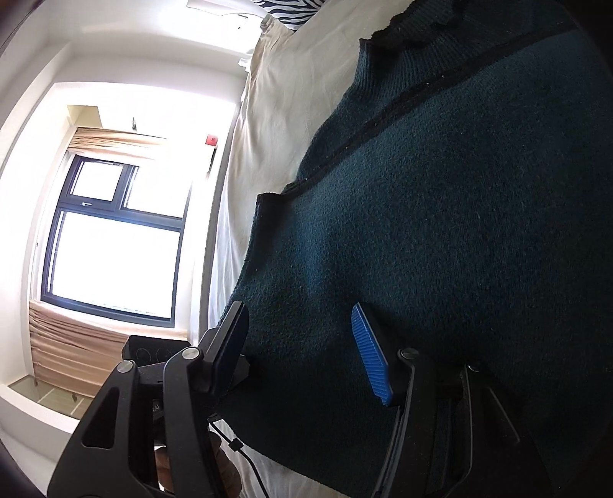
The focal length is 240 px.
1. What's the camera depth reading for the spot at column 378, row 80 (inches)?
About 5.0 in.
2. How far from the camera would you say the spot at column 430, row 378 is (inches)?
About 2.4 in.
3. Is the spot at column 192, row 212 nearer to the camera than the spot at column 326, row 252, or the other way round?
The spot at column 326, row 252.
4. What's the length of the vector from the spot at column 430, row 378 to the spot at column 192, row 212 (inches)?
About 92.0 in.
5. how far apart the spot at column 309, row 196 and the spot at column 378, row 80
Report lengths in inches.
About 4.2 in.
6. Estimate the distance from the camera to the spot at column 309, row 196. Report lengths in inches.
About 7.3 in.
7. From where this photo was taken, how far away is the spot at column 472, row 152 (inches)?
About 3.1 in.
